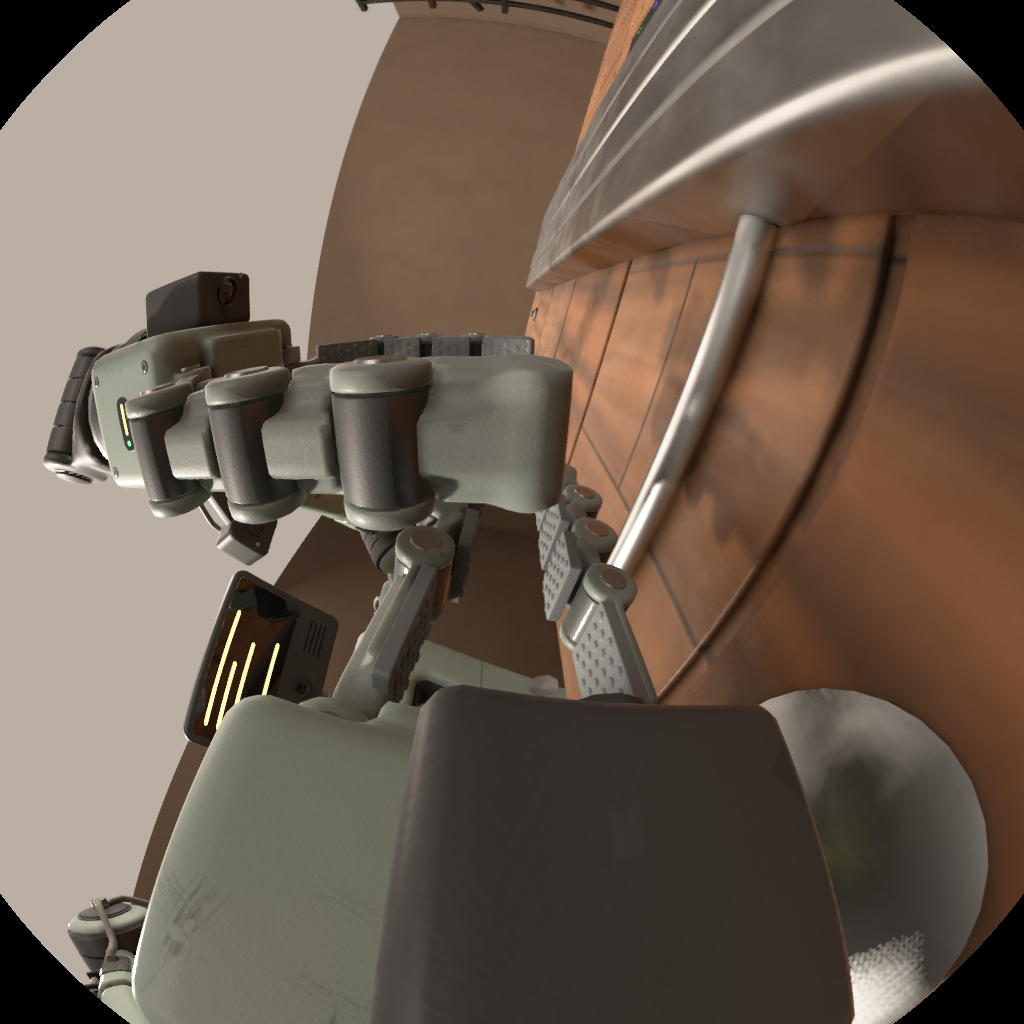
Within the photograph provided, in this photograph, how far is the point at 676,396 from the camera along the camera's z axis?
6.13 inches

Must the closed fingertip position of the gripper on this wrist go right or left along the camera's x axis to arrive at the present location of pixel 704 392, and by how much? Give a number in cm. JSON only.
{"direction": "right", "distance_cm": 6.7}

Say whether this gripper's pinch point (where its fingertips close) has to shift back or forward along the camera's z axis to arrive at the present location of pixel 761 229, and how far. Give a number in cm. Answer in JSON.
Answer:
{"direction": "back", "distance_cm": 6.4}

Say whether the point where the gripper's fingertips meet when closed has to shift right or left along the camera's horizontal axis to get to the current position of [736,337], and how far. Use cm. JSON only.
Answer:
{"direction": "right", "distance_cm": 7.7}

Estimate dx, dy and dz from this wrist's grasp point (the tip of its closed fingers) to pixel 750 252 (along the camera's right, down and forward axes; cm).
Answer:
(8.0, -8.2, -5.8)

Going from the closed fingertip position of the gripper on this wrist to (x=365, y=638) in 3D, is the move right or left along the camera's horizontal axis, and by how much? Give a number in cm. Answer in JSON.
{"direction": "left", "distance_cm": 3.1}

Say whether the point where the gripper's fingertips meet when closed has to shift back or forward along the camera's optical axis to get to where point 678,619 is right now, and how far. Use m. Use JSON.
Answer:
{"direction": "back", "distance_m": 0.024}

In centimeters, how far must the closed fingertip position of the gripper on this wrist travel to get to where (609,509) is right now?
8.4

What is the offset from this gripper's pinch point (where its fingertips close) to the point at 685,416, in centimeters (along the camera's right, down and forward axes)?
(6.2, -2.9, -2.1)

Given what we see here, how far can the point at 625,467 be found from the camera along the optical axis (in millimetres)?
202

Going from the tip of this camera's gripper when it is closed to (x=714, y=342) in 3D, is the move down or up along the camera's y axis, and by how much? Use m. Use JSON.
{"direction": "up", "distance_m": 0.053}

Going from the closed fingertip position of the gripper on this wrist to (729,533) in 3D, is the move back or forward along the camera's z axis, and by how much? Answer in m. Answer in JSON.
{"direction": "back", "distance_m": 0.042}

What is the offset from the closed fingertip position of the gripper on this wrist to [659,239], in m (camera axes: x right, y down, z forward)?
(0.078, -0.140, 0.011)

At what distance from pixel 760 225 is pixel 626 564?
0.484ft

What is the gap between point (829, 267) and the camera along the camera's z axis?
0.066m

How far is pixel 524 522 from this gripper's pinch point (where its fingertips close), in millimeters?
3141

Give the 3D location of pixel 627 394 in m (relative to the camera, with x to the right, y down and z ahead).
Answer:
(0.069, -0.070, 0.215)

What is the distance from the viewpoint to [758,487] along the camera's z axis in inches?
3.84
